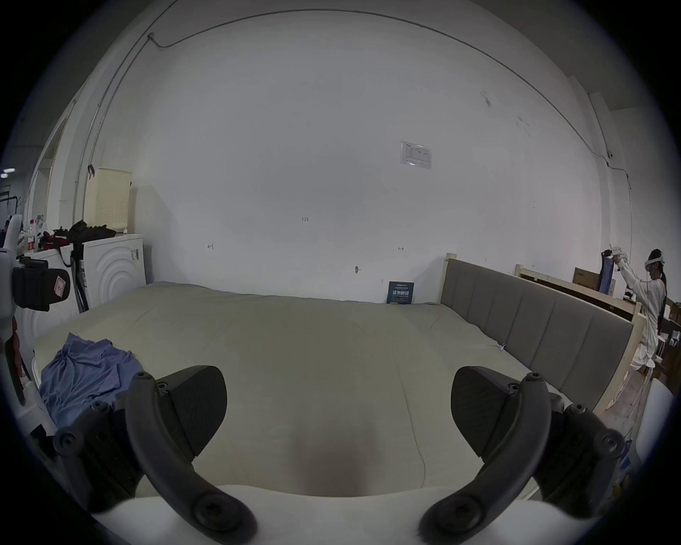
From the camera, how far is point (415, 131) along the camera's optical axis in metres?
1.066

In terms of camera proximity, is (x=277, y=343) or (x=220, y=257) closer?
(x=277, y=343)

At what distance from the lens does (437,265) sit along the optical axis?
1.260 m

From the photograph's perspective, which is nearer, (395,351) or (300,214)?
(395,351)

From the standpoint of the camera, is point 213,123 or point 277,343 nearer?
point 277,343

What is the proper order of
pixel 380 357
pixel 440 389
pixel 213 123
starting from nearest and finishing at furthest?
pixel 440 389, pixel 380 357, pixel 213 123

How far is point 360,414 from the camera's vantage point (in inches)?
15.36

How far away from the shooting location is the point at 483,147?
1078 millimetres

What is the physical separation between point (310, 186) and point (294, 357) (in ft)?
3.130

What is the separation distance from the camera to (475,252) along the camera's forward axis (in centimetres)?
125.1

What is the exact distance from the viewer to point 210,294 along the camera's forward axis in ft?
3.331

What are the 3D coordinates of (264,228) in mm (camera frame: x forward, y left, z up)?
(1163, 469, 274)

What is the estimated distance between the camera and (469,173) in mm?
1130

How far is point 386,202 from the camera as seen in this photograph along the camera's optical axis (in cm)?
116.9

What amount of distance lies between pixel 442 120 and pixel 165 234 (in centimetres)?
219.2

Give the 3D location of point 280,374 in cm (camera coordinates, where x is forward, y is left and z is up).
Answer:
(50.1, 16.9, -28.3)

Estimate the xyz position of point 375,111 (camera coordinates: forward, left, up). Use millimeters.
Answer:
(1029, -225, 1057)

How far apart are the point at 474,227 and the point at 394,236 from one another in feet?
2.034

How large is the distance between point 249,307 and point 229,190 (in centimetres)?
77.5

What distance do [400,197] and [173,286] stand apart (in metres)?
1.560

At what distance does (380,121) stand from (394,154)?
0.835ft

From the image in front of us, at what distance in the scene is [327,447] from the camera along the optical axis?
297 millimetres

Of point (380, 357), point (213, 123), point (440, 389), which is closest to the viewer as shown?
point (440, 389)
